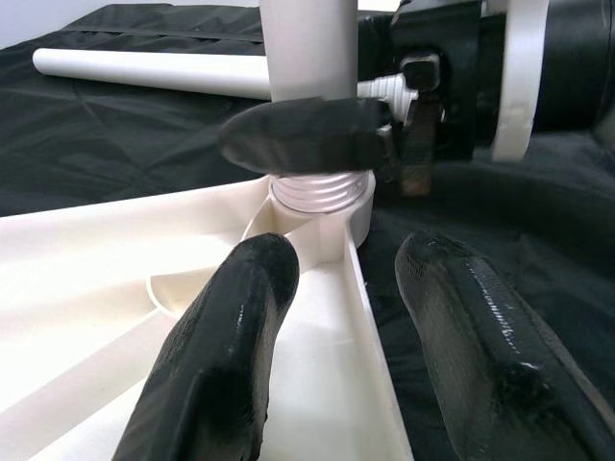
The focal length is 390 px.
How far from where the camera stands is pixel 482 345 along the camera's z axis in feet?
0.20

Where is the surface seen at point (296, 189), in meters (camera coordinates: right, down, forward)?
(-0.005, -0.020, 0.183)

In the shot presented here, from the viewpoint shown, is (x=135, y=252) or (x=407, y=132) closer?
(x=407, y=132)

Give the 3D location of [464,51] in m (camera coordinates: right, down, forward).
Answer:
(0.047, -0.054, 0.117)

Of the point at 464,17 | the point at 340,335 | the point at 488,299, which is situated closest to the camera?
the point at 488,299

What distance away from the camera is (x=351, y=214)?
18.7 centimetres

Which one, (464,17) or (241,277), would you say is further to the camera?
(464,17)

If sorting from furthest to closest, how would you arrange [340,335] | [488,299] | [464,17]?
[340,335]
[464,17]
[488,299]

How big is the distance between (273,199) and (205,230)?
46 mm

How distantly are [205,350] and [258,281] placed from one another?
17 mm

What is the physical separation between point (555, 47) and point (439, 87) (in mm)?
32

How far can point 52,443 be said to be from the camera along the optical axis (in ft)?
0.46

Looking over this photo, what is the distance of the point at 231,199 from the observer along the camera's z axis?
211 millimetres

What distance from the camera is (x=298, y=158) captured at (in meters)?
0.14

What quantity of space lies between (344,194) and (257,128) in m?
0.05

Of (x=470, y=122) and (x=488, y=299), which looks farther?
(x=470, y=122)

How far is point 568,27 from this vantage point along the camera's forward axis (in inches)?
4.19

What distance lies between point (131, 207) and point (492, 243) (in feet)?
0.61

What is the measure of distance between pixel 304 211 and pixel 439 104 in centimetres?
8.0

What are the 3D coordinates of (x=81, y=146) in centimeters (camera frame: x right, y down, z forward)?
(-18.3, -7.0, 32.0)

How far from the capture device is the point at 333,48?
5.19 inches

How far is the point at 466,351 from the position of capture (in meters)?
0.06

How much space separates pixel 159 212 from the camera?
0.681ft
